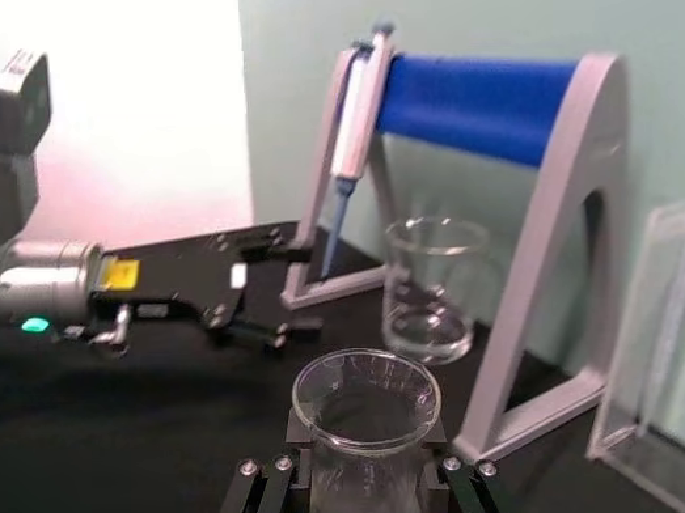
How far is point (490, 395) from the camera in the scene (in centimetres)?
35.2

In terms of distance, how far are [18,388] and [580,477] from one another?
0.454 m

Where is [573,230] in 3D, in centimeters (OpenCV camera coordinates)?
(19.4, -2.2, 43.5)

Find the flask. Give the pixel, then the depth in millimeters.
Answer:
(366, 398), 168 millimeters

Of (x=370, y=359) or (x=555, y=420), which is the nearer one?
(x=370, y=359)

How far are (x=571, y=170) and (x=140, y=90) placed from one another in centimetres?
83.0

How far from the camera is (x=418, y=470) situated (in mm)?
144

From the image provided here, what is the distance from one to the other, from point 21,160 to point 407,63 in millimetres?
312

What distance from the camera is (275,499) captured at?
0.402ft

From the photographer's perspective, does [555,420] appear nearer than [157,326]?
Yes

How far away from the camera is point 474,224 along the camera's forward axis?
54.4 cm

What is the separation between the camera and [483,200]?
20.73 inches

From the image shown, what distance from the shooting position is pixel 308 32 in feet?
2.467

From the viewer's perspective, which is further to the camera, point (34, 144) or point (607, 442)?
point (607, 442)

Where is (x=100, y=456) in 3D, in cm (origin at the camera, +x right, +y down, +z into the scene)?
(-17.4, 14.4, 36.7)

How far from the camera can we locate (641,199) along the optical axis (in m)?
0.389

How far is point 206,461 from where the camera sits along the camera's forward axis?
0.363 m

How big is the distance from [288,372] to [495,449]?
18.9 centimetres
